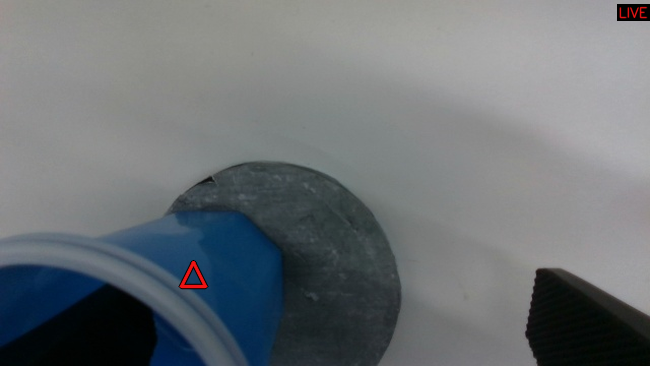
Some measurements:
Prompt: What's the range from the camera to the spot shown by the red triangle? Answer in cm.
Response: 12.4 centimetres

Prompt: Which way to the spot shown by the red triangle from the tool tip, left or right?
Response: left

